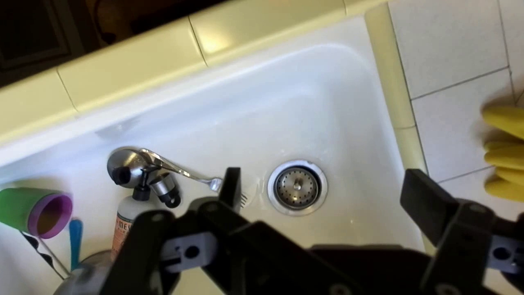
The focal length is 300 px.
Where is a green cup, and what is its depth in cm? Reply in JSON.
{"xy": [49, 213], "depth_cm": 53.3}
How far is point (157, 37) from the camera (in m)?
0.32
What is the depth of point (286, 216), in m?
0.55
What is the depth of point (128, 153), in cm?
51.0
